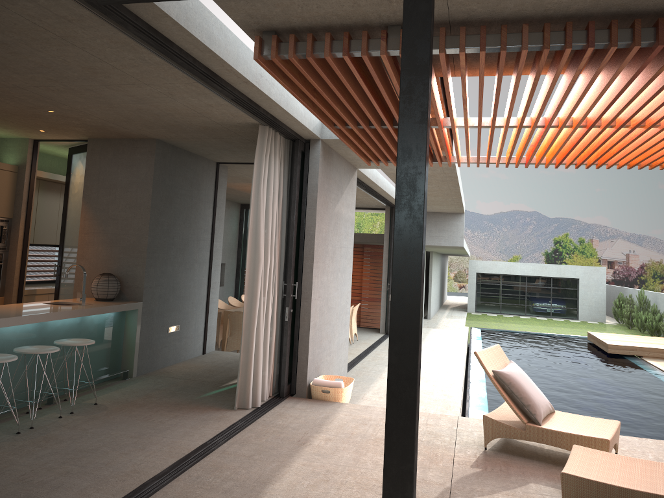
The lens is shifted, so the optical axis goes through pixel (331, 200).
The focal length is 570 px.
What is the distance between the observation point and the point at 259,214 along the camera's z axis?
6010 mm

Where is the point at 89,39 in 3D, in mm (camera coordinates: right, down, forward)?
(-1626, -1086, 3848)

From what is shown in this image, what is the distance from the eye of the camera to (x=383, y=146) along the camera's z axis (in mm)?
6132

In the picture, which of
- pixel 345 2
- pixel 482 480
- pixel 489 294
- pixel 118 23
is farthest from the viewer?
pixel 489 294

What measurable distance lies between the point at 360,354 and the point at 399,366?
30.3ft

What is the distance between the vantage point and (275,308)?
6389mm

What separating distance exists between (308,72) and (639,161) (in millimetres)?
4156

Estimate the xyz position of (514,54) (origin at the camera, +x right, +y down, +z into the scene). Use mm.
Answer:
(1183, -947, 3715)

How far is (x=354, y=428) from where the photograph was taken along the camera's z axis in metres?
5.42

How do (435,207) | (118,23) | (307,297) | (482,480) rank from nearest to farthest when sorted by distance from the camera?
1. (118,23)
2. (482,480)
3. (307,297)
4. (435,207)

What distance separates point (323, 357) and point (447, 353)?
568 centimetres

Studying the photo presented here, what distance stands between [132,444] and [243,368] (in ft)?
4.76

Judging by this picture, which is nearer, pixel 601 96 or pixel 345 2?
pixel 345 2

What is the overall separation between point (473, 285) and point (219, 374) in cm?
2503

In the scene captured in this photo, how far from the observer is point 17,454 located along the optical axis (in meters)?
4.25

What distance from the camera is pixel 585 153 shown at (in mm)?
6103

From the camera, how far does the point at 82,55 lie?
4.19m

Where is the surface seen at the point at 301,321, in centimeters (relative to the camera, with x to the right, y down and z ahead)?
(-35, 138, 656)

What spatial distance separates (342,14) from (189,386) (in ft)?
16.4

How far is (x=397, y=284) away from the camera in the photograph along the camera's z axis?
2356mm

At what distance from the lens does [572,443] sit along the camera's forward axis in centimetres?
462

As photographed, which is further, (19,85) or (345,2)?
(19,85)

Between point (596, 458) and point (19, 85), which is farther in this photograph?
point (19, 85)
